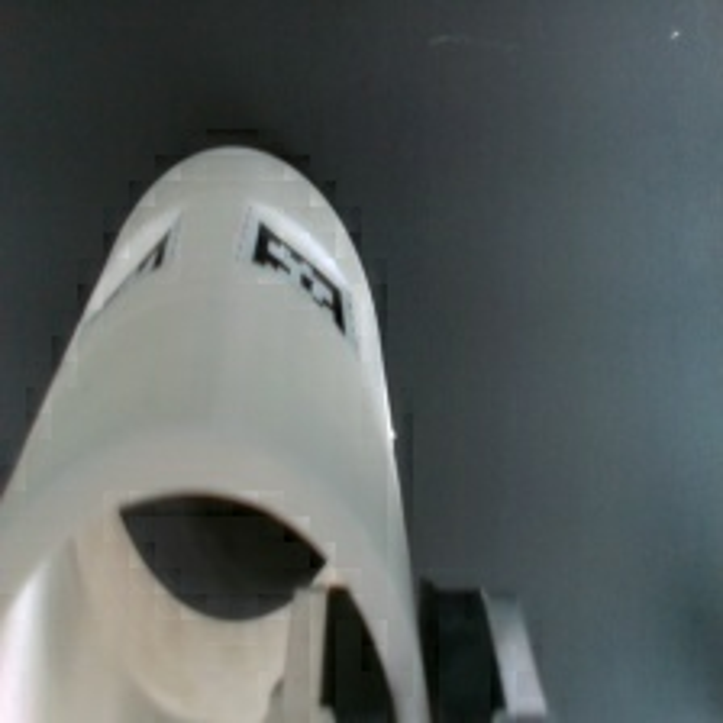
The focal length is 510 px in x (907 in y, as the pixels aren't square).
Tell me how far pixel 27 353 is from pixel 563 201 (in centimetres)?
17.1

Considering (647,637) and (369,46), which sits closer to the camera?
(369,46)

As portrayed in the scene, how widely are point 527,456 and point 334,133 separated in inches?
3.38

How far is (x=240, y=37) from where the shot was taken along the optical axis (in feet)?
0.500

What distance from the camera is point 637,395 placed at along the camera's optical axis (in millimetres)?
166

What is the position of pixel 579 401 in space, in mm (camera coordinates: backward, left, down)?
(-166, -69, 8)

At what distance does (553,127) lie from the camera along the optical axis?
0.511ft

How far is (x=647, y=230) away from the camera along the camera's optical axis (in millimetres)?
160

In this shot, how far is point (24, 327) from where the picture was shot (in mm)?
162

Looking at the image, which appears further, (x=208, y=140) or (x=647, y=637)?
(x=647, y=637)

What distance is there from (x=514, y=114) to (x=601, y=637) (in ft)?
0.343

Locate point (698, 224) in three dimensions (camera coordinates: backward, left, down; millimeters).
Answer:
(-159, -104, -23)

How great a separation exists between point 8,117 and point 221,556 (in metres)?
0.100

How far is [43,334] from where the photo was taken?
0.533 ft

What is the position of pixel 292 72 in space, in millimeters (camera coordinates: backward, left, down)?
(-154, 22, -48)

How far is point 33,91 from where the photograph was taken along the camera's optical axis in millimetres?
154

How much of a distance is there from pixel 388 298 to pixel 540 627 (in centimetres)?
8.3

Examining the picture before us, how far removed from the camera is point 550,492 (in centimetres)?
17.0

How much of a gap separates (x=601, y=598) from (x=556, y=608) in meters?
0.015

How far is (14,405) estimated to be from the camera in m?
0.165
